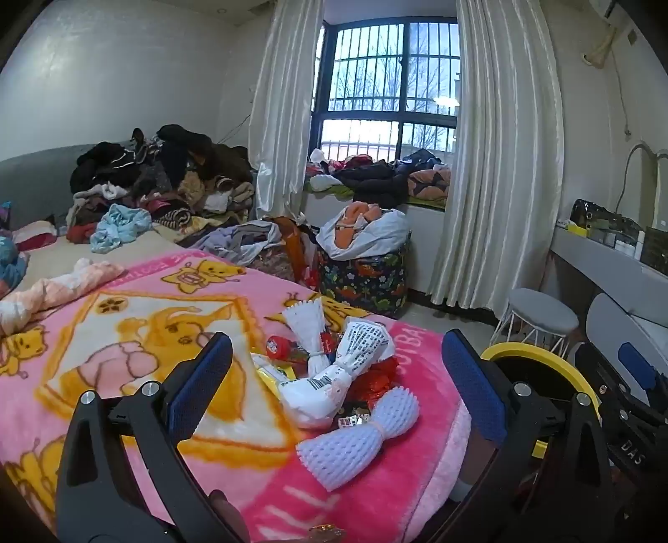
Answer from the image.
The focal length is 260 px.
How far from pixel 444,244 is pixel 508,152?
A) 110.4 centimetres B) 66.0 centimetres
B
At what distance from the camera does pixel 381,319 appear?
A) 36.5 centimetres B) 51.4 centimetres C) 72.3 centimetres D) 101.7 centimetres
B
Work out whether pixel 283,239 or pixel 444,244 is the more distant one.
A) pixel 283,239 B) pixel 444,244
A
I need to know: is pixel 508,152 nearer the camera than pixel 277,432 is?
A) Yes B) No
B
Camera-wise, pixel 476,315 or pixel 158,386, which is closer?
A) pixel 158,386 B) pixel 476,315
A
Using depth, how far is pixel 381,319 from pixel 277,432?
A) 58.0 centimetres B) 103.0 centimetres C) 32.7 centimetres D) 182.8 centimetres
C
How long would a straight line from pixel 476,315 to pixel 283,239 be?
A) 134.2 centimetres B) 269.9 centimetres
A
